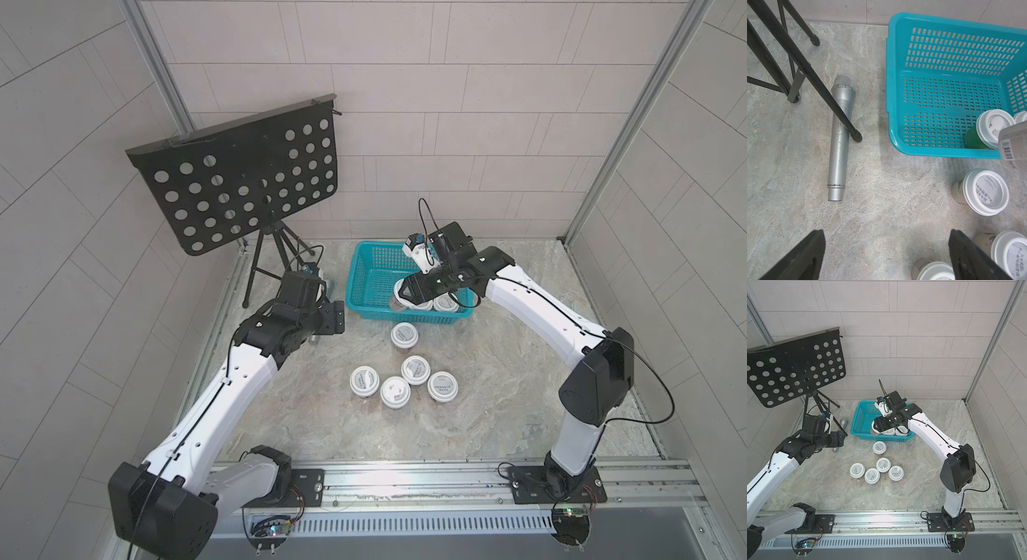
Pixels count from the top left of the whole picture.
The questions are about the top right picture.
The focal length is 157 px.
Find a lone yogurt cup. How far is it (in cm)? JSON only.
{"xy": [985, 191], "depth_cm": 25.8}
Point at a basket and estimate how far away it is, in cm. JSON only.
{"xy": [893, 97], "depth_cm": 24.5}
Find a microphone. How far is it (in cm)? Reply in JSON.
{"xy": [839, 135], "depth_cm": 29.1}
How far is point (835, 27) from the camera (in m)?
0.40
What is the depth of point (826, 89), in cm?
22.1
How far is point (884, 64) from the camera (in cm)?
38.7
